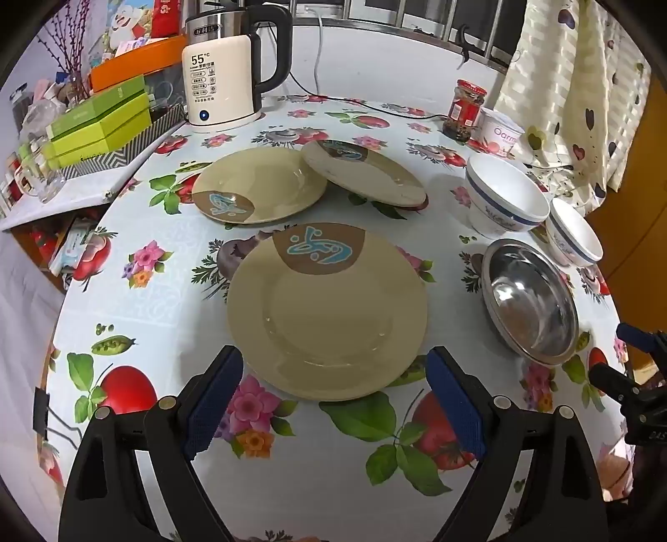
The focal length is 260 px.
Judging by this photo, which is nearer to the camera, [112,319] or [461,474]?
[461,474]

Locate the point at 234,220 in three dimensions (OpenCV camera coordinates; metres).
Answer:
(-0.085, -0.052, 0.211)

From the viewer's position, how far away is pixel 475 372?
0.171 meters

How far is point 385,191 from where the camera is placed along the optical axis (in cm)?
27.2

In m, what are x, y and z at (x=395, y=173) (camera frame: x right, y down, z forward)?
(0.080, -0.135, 0.298)

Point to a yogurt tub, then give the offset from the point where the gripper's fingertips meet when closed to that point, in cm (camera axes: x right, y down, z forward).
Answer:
(500,136), offset (36.4, -34.5, 26.8)

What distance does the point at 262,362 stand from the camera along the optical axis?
0.156 metres

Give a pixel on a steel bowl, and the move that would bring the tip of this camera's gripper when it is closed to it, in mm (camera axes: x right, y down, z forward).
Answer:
[530,300], offset (209, -13, 81)

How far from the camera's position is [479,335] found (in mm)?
190

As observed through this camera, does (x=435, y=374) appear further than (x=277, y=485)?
No

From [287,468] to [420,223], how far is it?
0.834ft

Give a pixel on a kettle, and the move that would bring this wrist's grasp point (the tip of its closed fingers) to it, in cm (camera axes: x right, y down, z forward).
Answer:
(225, 71), offset (-17.0, -36.9, 15.2)

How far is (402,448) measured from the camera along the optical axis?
0.139 metres

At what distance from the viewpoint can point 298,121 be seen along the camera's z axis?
0.398 metres

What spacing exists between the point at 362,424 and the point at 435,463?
0.062 meters

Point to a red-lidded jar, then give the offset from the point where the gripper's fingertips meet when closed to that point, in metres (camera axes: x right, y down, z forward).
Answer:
(465, 111), offset (0.266, -0.371, 0.247)

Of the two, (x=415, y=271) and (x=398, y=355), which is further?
(x=415, y=271)

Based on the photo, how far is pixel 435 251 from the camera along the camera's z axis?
0.238 meters

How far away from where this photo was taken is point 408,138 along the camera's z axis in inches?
15.59

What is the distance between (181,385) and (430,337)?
190 mm

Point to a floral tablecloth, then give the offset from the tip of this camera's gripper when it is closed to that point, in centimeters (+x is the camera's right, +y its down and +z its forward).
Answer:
[146,300], offset (-16.0, -1.7, 5.0)

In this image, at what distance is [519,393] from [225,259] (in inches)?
11.11
